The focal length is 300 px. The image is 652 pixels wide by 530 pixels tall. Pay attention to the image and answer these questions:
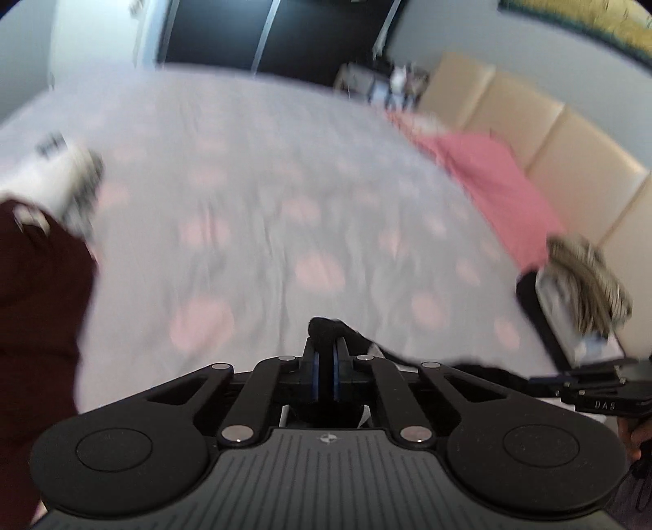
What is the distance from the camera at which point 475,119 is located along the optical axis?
128.3 centimetres

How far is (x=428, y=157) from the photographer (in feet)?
3.638

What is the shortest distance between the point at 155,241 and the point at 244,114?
2.025 feet

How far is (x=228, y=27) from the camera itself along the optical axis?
1.602 meters

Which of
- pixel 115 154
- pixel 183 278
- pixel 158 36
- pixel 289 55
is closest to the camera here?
pixel 183 278

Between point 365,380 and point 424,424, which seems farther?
point 365,380

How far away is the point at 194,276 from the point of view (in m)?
0.336

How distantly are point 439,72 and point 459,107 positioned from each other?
1.074 ft

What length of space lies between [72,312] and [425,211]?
72.0cm

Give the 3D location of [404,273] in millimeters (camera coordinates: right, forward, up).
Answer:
(127, 496, -2)

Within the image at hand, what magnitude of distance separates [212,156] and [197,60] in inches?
76.37

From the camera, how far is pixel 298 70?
2021 mm

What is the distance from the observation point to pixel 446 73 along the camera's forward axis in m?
1.419

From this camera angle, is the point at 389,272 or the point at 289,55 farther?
the point at 289,55

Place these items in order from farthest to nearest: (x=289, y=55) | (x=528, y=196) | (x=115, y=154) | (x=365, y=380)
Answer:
1. (x=289, y=55)
2. (x=528, y=196)
3. (x=115, y=154)
4. (x=365, y=380)

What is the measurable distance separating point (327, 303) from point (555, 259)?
450 millimetres

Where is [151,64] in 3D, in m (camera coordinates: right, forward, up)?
(-1.305, 1.576, 1.537)

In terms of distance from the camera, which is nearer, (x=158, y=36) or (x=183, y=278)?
(x=183, y=278)

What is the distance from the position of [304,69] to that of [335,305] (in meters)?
2.335

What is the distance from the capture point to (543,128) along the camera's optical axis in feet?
3.096

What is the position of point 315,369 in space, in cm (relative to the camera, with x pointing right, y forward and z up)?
(-0.4, 10.4, -3.4)

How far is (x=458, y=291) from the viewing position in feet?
1.701

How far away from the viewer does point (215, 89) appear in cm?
92.2
